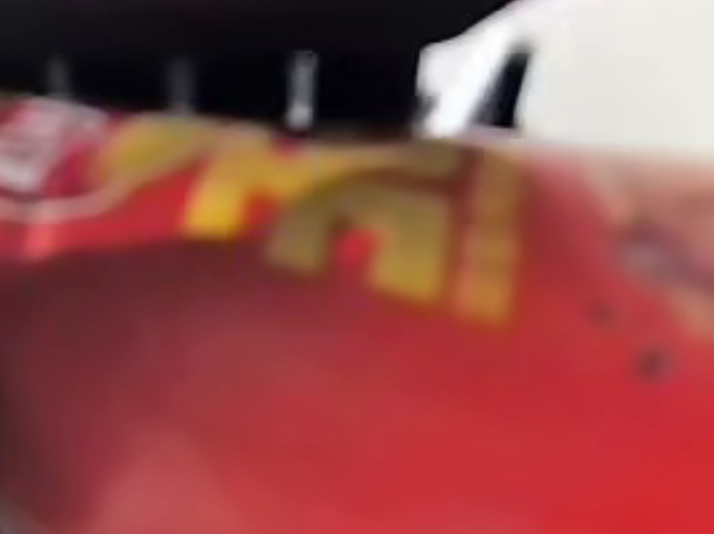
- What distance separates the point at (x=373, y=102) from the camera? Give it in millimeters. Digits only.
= 98
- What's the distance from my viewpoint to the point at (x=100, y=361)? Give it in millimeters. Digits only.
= 77
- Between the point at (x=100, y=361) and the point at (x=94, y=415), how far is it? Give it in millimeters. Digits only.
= 5
